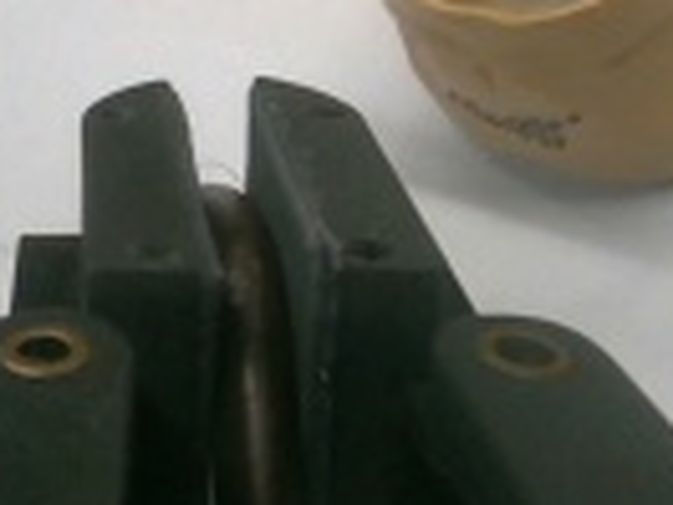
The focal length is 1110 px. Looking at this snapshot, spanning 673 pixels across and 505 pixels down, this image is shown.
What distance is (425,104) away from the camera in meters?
0.34

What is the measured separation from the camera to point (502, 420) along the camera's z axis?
0.224 ft

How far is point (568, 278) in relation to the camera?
29.3cm

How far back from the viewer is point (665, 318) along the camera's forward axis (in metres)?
0.28

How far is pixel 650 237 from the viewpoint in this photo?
11.33 inches

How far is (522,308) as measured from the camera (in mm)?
295

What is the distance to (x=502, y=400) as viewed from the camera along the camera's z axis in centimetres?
7.0

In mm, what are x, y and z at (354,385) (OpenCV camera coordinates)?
(1, 9, 81)

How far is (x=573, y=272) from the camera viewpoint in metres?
0.29

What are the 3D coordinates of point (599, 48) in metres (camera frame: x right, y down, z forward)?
(0.053, -0.042, 0.238)

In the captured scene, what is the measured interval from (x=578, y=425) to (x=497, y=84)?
0.20 meters

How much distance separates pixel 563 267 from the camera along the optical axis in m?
0.29

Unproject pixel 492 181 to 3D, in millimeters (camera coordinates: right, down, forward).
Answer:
(41, -20, 314)

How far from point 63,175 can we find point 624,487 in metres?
0.35

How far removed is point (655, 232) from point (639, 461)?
0.23 metres
